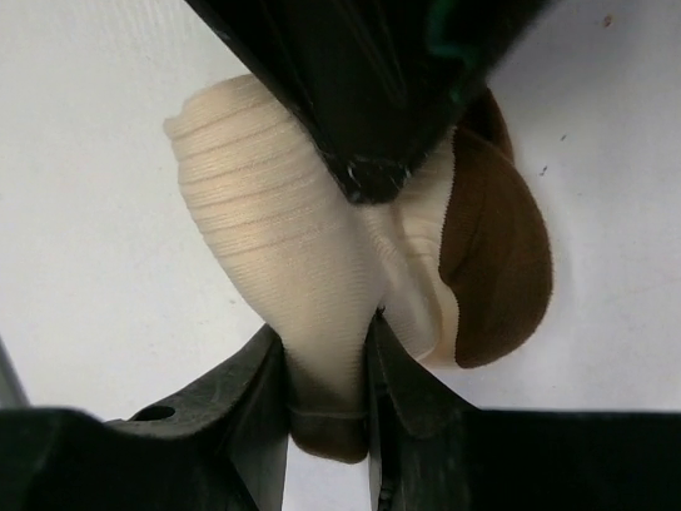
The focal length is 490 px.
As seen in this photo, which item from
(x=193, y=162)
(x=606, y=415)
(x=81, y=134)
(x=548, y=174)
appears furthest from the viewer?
(x=81, y=134)

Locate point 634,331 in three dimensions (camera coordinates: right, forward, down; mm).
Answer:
(90, 148, 23)

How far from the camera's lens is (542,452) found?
32 millimetres

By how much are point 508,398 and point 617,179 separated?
0.078 meters

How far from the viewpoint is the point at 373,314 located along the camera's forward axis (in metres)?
0.123

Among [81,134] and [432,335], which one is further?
[81,134]

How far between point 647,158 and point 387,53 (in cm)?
8.8

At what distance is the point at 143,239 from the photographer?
0.174m

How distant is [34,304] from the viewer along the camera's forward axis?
19.5cm

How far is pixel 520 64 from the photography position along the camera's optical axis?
5.15 inches

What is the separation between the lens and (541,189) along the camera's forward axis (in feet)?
0.460

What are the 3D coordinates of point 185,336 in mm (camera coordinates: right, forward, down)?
(-58, 184, 30)

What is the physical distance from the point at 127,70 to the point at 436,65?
11.0 cm

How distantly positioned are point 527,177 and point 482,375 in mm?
67

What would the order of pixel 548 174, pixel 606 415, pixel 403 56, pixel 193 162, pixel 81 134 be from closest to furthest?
pixel 606 415 → pixel 403 56 → pixel 193 162 → pixel 548 174 → pixel 81 134

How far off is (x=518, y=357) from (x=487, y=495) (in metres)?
0.138

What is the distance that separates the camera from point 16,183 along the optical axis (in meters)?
0.177

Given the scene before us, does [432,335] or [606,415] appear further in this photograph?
[432,335]

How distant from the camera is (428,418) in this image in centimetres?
7.2

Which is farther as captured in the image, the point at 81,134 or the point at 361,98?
the point at 81,134

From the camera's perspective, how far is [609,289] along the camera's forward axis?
146 millimetres

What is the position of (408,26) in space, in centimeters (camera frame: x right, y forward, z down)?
(1.1, 8.2, -3.8)

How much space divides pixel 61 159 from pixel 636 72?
0.586ft
